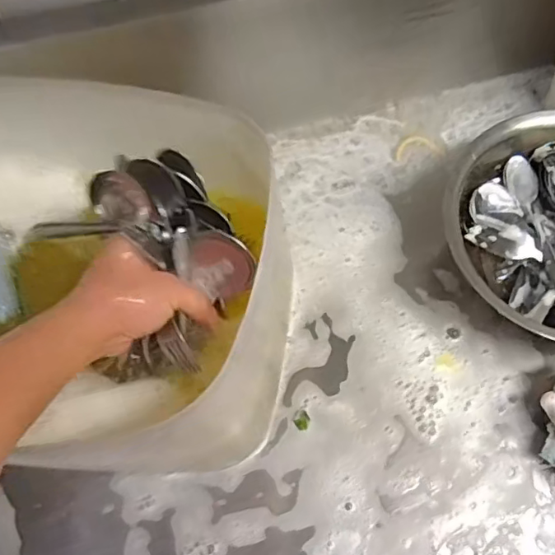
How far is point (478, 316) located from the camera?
0.595m

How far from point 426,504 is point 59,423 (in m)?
0.328

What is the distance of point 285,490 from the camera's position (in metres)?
0.519

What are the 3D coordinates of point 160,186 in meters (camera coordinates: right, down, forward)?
(-0.086, -0.067, 0.480)

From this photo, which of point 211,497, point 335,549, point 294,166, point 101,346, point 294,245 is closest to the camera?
point 101,346

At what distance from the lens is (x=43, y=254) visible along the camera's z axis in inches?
22.80

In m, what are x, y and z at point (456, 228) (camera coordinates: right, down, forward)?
(0.181, -0.048, 0.545)

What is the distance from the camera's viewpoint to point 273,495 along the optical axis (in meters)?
0.519

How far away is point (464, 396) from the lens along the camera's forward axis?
0.539m

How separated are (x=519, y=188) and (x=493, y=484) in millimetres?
329

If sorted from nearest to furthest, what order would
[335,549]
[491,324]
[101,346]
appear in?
1. [101,346]
2. [335,549]
3. [491,324]

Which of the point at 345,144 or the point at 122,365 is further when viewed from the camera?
the point at 345,144

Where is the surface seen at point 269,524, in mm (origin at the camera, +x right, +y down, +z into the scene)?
(-7, 235, 506)

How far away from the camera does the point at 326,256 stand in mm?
642

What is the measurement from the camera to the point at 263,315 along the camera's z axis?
18.69 inches

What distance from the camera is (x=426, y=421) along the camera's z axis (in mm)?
531

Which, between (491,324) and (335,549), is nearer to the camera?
(335,549)

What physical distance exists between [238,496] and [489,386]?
283 millimetres

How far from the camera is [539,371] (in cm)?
54.0

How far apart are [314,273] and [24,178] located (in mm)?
298

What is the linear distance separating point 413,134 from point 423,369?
32.4 centimetres

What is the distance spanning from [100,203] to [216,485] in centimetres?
27.5

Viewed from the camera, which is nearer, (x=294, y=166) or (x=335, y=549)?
(x=335, y=549)
